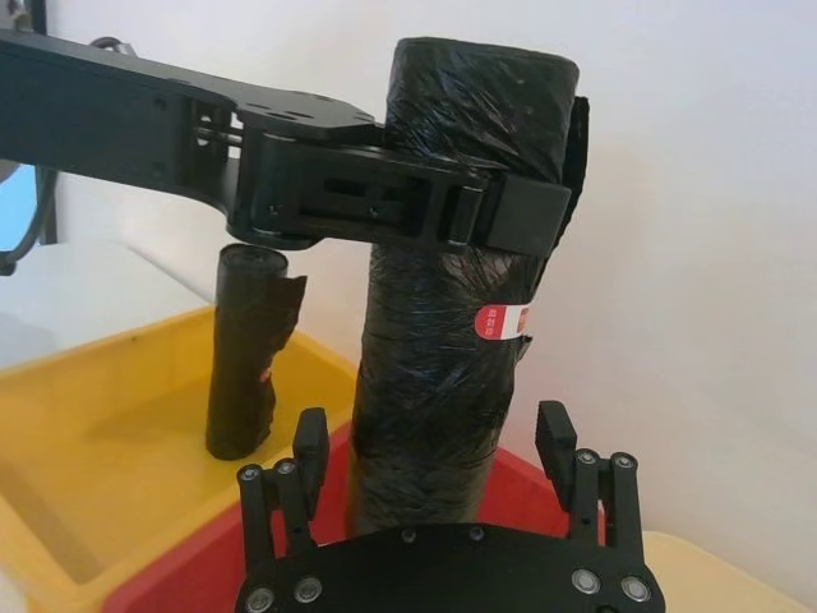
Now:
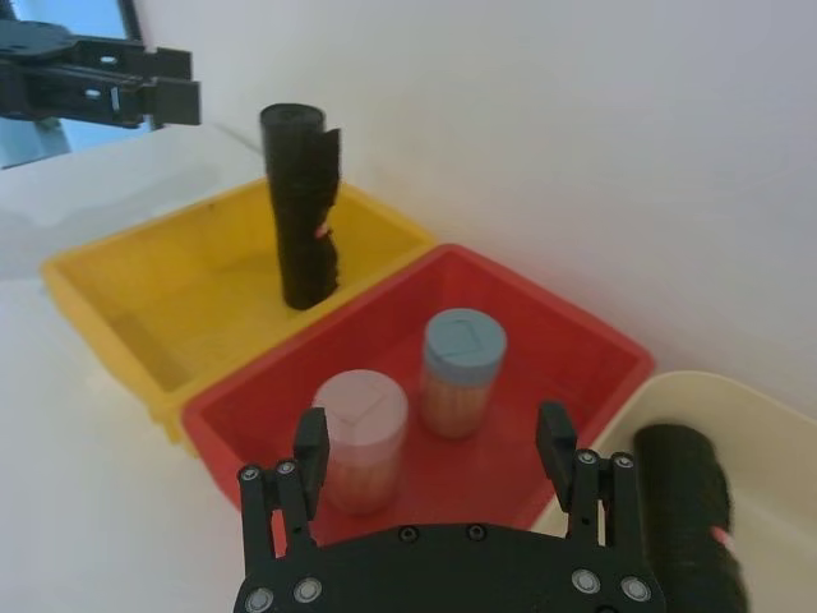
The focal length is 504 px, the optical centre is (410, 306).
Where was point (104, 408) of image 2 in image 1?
out of view
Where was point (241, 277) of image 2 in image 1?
[157, 421]
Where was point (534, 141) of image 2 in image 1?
hidden
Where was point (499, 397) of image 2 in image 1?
hidden
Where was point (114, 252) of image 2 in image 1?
[4, 389]
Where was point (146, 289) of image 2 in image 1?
[34, 434]
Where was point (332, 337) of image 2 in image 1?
hidden
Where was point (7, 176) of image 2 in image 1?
out of view
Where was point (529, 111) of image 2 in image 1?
hidden
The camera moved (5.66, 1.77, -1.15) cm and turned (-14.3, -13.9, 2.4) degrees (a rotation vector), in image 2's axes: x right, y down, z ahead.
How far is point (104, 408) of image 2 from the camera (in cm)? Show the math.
Match in image 1: out of view, so can't triangulate
Estimated depth ≈ 34.9 cm
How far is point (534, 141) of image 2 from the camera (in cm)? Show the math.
Match in image 1: hidden, so can't triangulate
Estimated depth ≈ 38.3 cm
